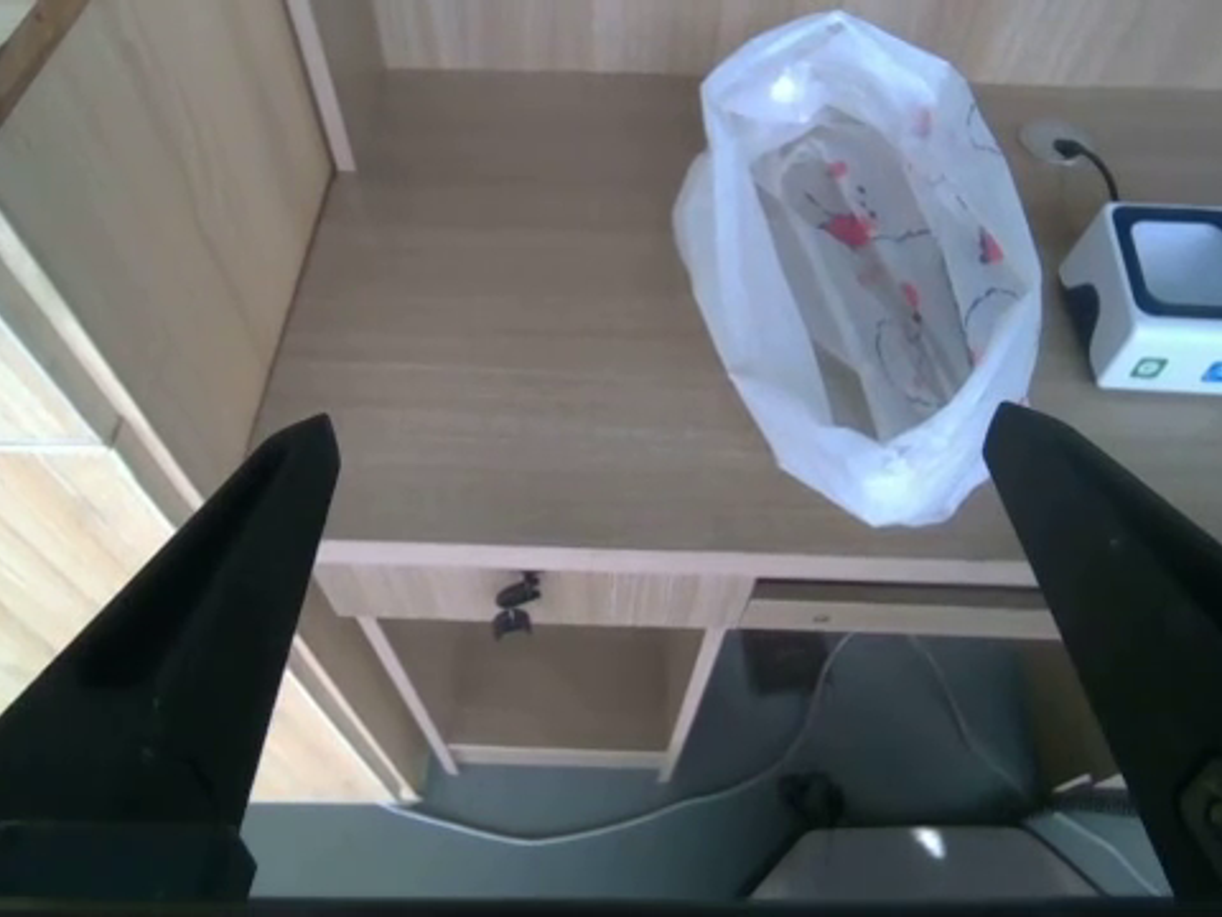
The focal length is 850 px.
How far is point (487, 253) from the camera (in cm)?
61.3
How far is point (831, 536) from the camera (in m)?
0.486
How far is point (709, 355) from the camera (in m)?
0.561
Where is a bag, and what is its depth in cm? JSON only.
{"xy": [854, 240], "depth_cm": 60.1}
